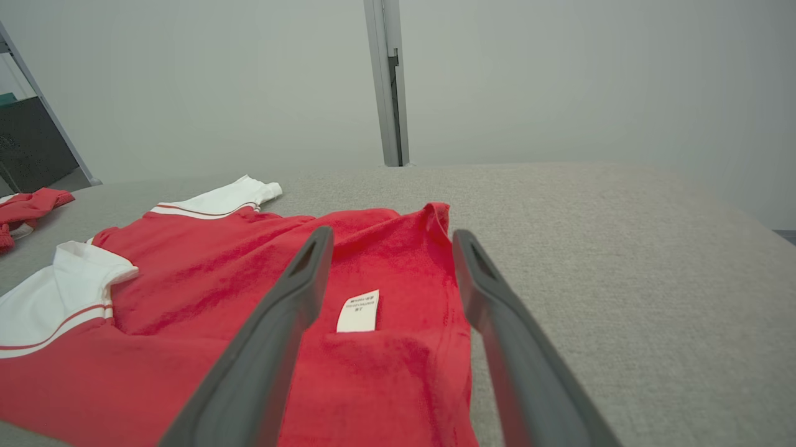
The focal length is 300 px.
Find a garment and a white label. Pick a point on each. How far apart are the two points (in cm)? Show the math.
Garment: pixel (95, 390), depth ≈ 17.3 cm
White label: pixel (357, 314), depth ≈ 19.8 cm
Offset in the image plane ≈ 16.3 cm
Depth offset = 19.8 - 17.3 = 2.5 cm
Total distance = sqrt(offset in the image plane^2 + depth offset^2) = sqrt(16.3^2 + 2.5^2) = 16.5 cm
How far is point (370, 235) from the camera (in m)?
0.24
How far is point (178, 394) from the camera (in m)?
0.17
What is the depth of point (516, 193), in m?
0.35
